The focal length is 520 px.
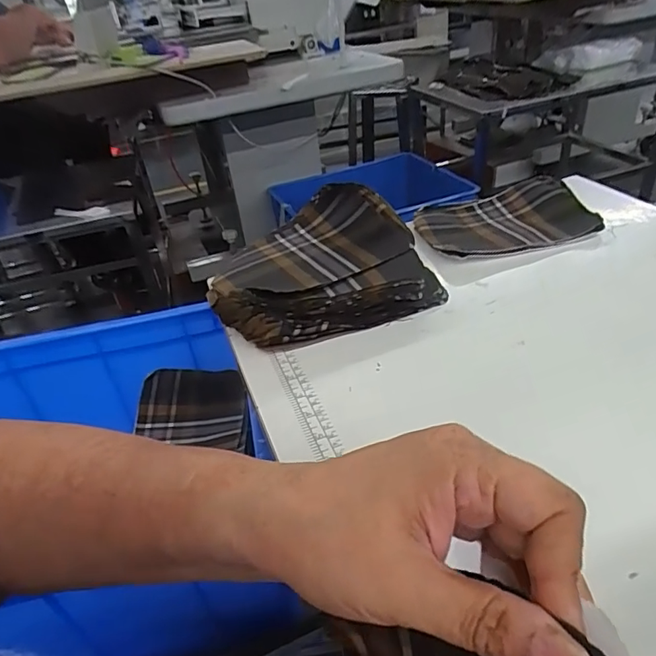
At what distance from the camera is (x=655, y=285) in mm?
539

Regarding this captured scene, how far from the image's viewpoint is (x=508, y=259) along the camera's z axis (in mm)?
563

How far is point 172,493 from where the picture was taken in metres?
0.213

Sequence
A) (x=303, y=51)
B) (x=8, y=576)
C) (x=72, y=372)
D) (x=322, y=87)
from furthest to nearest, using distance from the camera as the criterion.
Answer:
(x=303, y=51), (x=322, y=87), (x=72, y=372), (x=8, y=576)

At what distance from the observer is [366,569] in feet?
0.537

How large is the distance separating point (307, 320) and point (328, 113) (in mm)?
2284

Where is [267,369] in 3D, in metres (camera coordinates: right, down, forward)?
(-0.054, 0.038, 0.462)

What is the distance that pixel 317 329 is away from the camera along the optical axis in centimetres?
47.0

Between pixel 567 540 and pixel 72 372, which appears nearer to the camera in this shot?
pixel 567 540

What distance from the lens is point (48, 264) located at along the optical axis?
81.76 inches

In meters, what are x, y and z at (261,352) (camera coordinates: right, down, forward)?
(-0.061, 0.023, 0.477)

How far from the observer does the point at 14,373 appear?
0.655 metres

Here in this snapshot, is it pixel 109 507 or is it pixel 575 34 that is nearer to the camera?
pixel 109 507

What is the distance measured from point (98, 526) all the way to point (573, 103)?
225.6 cm

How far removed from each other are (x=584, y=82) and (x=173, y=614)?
1932 millimetres

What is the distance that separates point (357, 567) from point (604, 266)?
50.0 centimetres

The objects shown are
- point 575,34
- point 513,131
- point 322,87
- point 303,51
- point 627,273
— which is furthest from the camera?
point 513,131

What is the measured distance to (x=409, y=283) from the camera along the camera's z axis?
489mm

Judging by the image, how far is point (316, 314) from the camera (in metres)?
0.473

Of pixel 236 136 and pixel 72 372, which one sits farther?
pixel 236 136

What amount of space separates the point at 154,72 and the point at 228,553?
4.359 ft

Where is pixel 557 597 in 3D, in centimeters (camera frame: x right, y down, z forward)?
(7.1, 8.3, 15.6)

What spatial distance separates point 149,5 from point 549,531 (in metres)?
1.883
